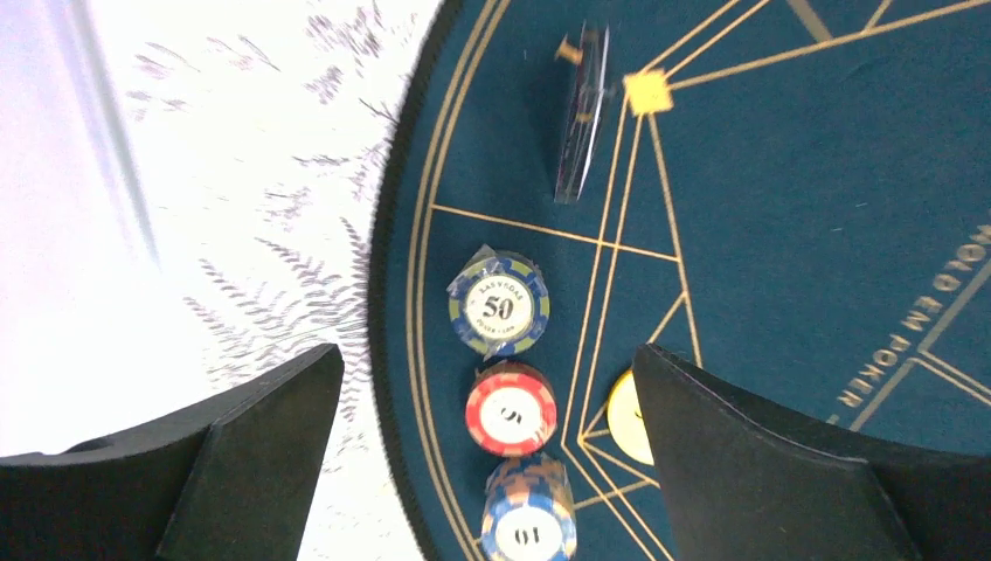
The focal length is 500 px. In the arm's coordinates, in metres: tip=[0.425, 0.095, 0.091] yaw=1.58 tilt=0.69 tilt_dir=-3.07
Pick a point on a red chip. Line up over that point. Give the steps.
Red chip: pixel (511, 409)
Spot straight below the gripper: (499, 309)
Error right in the picture ≈ 0.005 m
Error up in the picture ≈ -0.047 m
Picture right, in the arm's axes = (cos(yaw), sin(yaw)) = (cos(1.58), sin(1.58)) = (-0.009, 1.000)
Picture up, in the arm's axes = (-sin(yaw), cos(yaw)) = (-1.000, -0.009)
Move = error right * picture right + error up * picture up = 0.005 * (-0.009, 1.000) + (-0.047) * (-1.000, -0.009) = (0.047, 0.005) m
New position = tip + move = (0.425, 0.095) + (0.047, 0.005) = (0.472, 0.100) m
Length of the move = sqrt(0.047^2 + 0.005^2) = 0.047 m
Lined up to begin with (within 0.02 m)? 0.047 >= 0.02, so no
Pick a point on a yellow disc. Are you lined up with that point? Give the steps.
Yellow disc: pixel (624, 417)
Spot straight below the gripper: (499, 309)
Error right in the picture ≈ 0.056 m
Error up in the picture ≈ -0.054 m
Picture right, in the arm's axes = (cos(yaw), sin(yaw)) = (cos(1.58), sin(1.58)) = (-0.009, 1.000)
Picture up, in the arm's axes = (-sin(yaw), cos(yaw)) = (-1.000, -0.009)
Move = error right * picture right + error up * picture up = 0.056 * (-0.009, 1.000) + (-0.054) * (-1.000, -0.009) = (0.053, 0.056) m
New position = tip + move = (0.425, 0.095) + (0.053, 0.056) = (0.478, 0.151) m
Length of the move = sqrt(0.053^2 + 0.056^2) = 0.077 m
Lined up (within 0.02 m)? 0.077 >= 0.02, so no
